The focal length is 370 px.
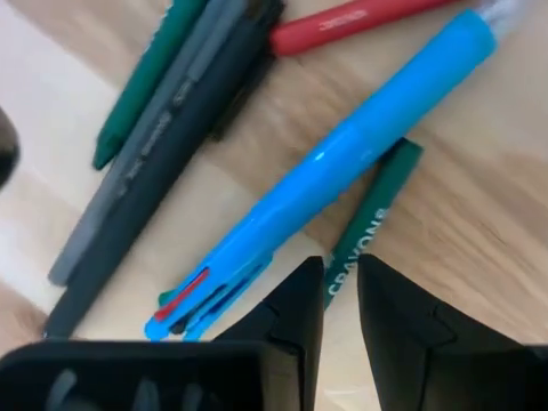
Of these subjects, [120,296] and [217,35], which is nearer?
[217,35]

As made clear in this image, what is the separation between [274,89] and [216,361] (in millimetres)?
87

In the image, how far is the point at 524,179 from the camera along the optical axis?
9.9 centimetres

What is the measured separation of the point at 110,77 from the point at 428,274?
11.5 centimetres

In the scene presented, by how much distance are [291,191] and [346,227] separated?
24 millimetres

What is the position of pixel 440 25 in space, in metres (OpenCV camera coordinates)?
(0.044, -0.048, 0.094)

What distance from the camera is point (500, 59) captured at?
0.093 m

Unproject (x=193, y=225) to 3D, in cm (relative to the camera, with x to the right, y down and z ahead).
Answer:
(-2.6, 0.7, 12.3)

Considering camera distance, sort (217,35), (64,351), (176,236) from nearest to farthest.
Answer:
1. (64,351)
2. (217,35)
3. (176,236)

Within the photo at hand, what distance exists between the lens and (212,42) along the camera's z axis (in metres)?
0.104

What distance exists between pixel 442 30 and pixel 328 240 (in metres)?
0.066

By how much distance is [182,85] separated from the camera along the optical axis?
0.356ft

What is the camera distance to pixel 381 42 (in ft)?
0.321

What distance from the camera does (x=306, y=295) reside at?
0.077 m

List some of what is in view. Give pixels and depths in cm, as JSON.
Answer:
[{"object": "light blue pen", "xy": [339, 171], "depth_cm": 9.6}, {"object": "green marker", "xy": [372, 223], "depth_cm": 10.7}, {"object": "grey pen", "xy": [146, 148], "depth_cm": 11.6}]

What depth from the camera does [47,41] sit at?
4.62 inches

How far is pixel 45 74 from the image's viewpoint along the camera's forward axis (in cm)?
12.0

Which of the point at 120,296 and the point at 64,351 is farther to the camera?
the point at 120,296
